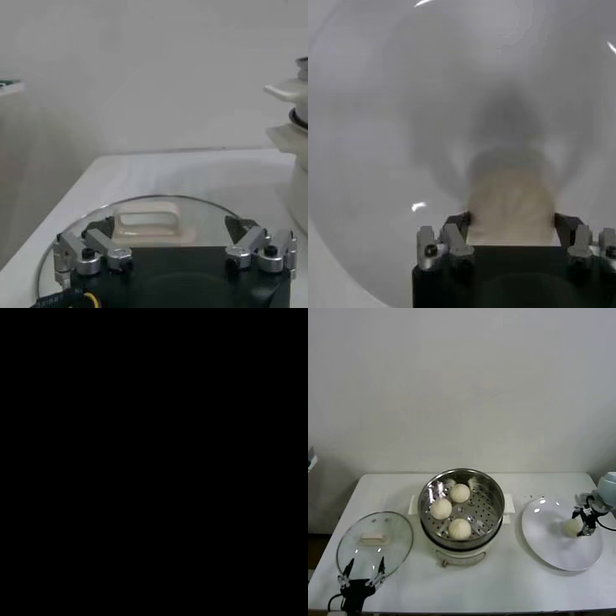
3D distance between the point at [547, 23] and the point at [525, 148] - 112 millimeters
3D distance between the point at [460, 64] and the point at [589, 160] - 149 millimeters
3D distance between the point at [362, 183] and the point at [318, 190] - 33 millimeters
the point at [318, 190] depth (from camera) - 239 millimeters
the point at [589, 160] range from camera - 248 millimeters
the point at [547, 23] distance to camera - 233 millimeters
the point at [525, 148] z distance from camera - 248 millimeters
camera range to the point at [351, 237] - 244 millimeters
